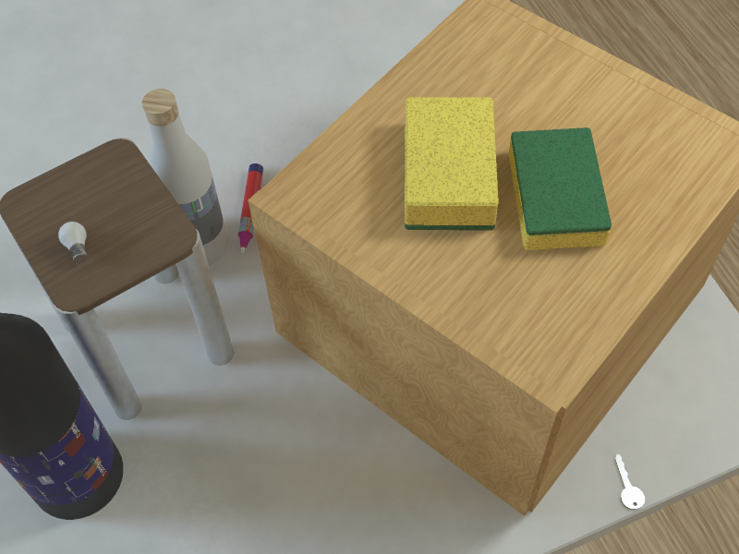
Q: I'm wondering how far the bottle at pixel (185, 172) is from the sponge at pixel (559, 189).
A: 36.2 cm.
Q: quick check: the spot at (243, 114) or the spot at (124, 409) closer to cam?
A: The spot at (124, 409).
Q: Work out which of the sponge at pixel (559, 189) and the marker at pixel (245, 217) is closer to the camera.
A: The sponge.
